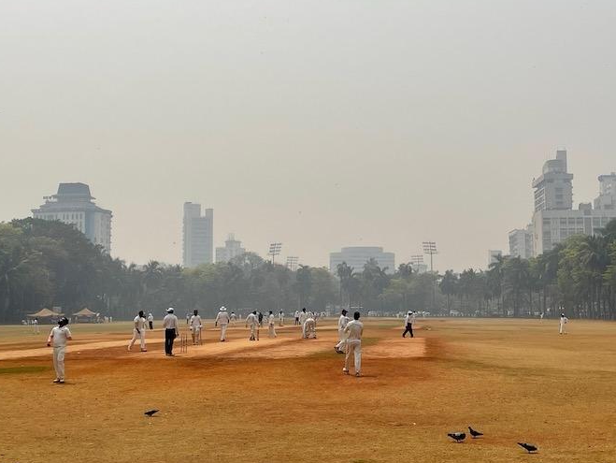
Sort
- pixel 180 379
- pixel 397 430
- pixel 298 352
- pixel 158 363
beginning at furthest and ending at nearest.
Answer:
1. pixel 298 352
2. pixel 158 363
3. pixel 180 379
4. pixel 397 430

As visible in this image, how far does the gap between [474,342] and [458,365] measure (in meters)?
19.5

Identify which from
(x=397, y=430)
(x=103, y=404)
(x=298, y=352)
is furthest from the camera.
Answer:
(x=298, y=352)

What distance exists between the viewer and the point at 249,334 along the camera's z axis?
65389 mm

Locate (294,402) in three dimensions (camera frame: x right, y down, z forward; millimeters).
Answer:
(-376, 4951, 20676)

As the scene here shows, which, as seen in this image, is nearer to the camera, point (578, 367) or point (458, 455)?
point (458, 455)

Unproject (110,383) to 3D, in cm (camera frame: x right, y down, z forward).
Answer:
(-708, 544, 2581)

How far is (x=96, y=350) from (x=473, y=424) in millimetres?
30495

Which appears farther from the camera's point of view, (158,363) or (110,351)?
(110,351)

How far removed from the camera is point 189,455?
1376 centimetres

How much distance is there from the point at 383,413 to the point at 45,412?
9.08 m

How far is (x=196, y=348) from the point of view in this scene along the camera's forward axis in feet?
140

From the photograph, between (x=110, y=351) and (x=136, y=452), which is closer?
(x=136, y=452)

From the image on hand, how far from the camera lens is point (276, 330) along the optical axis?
254 ft

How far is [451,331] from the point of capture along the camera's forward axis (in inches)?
2890

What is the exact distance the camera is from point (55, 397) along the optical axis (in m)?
22.2

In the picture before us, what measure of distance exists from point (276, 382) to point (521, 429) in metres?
10.9

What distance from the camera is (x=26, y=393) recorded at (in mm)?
23332

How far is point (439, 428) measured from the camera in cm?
1647

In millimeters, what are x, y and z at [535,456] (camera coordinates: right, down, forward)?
(4268, 4235, 13344)

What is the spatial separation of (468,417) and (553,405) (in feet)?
10.9

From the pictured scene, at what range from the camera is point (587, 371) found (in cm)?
2852

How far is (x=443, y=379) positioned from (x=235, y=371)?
27.3 ft
